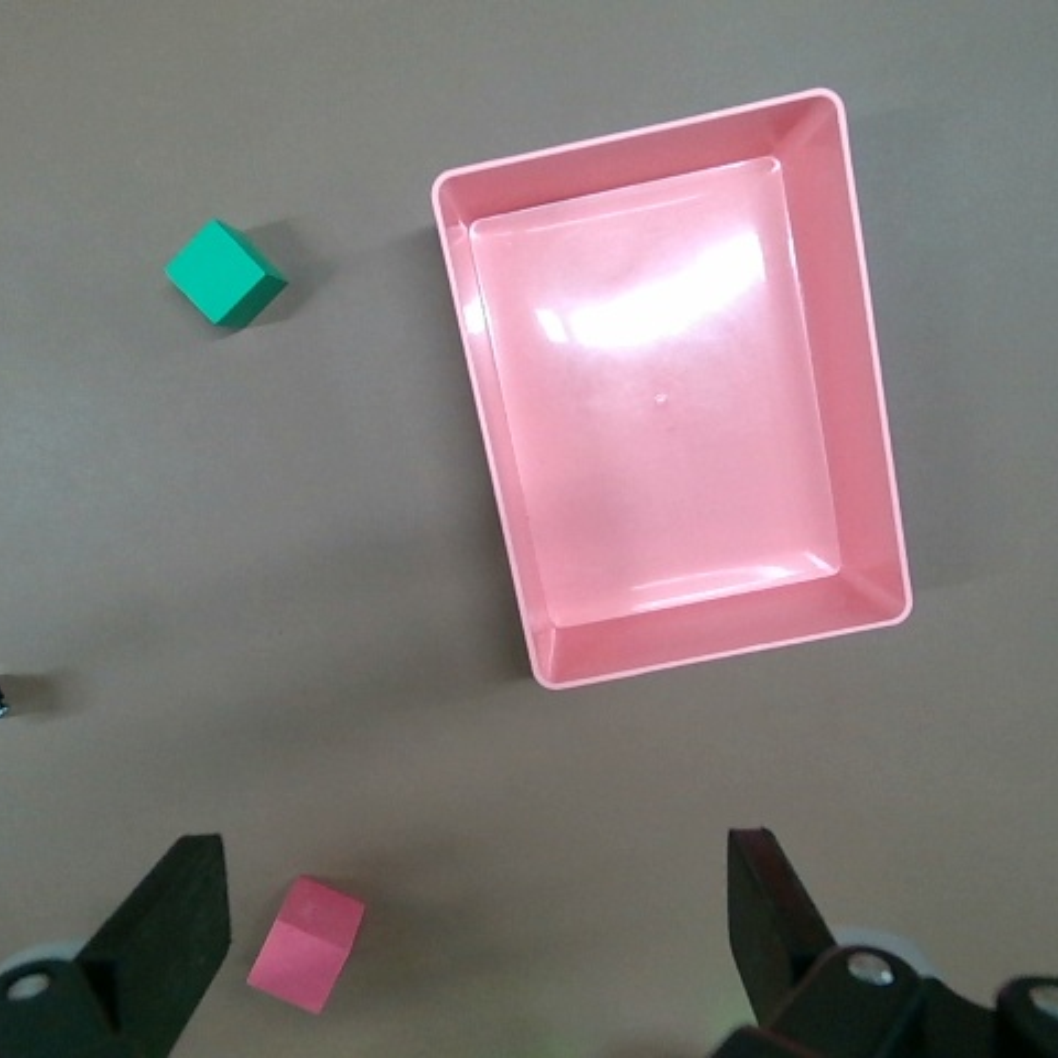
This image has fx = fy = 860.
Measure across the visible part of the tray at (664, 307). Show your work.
Real span: about 32.9 cm
Edges: (632, 131), (744, 651)
Apparent span = sqrt((744 - 632)^2 + (651 - 131)^2) = 532 px
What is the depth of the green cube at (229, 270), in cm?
57.0
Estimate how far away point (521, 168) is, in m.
0.509
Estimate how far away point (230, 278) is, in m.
0.556
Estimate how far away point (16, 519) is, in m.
0.642
